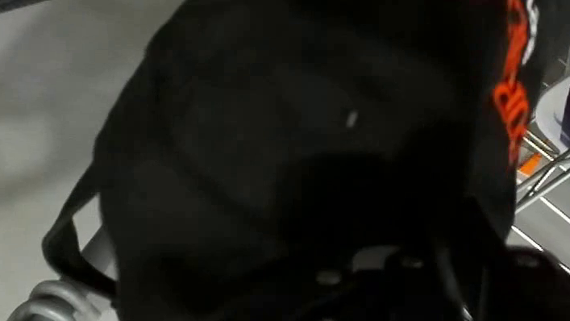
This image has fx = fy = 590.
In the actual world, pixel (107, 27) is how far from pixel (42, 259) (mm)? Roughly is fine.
461 mm
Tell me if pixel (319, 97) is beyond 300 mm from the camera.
no
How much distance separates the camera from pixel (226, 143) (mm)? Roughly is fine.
152 mm
